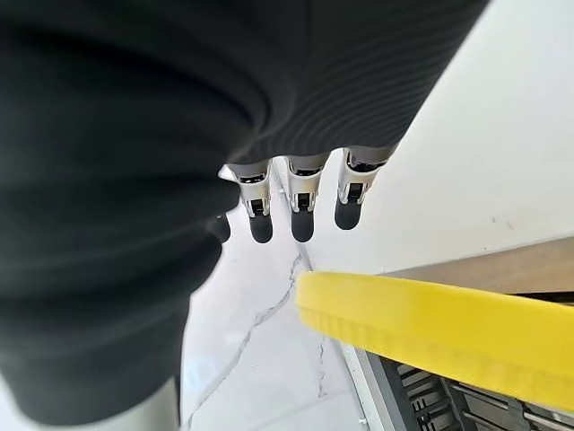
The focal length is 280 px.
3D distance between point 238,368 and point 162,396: 0.511 m.
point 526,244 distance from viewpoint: 0.152 m.
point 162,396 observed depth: 0.071 m.
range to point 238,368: 0.531 m.
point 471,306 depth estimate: 0.102 m.
